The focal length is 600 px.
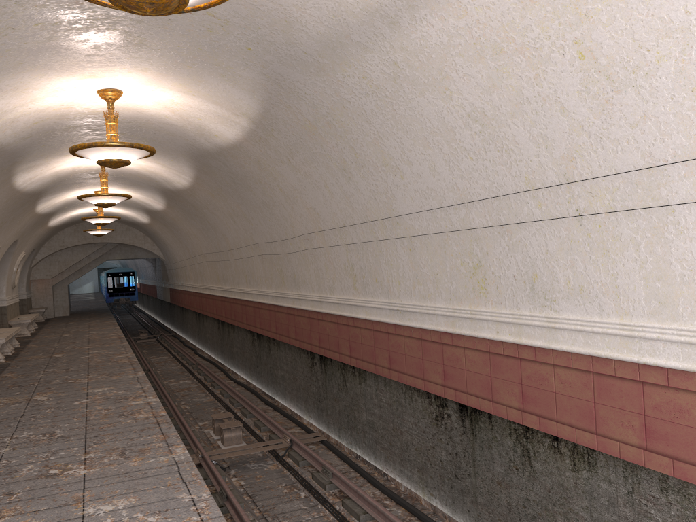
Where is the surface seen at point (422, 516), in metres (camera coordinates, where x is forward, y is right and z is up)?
(6.25, 0.77, -2.65)

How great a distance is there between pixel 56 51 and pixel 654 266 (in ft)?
18.5

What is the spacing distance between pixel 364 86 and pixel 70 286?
6042 cm

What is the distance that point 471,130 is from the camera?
15.4ft

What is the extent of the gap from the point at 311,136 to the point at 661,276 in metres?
4.26

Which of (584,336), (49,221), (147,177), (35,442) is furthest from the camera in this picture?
(49,221)

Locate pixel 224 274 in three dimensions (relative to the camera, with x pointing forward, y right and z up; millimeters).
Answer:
(15595, -3192, -360)

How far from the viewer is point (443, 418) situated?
632 centimetres

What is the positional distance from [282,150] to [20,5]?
3.57m

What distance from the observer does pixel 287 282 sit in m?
10.7

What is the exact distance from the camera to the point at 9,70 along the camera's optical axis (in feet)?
19.5

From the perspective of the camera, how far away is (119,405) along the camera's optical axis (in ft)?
26.2

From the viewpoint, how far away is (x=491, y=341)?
5.32 meters

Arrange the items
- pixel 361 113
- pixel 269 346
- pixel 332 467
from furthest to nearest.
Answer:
pixel 269 346 → pixel 332 467 → pixel 361 113

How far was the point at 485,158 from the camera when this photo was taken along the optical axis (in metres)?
4.75

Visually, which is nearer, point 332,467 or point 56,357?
point 332,467

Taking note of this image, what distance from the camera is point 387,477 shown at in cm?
751

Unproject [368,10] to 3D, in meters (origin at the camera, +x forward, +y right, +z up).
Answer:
(4.38, 0.15, 1.82)

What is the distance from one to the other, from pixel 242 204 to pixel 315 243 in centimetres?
275

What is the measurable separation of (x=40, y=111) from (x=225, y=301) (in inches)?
341

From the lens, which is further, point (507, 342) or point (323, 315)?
point (323, 315)

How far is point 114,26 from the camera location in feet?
18.2
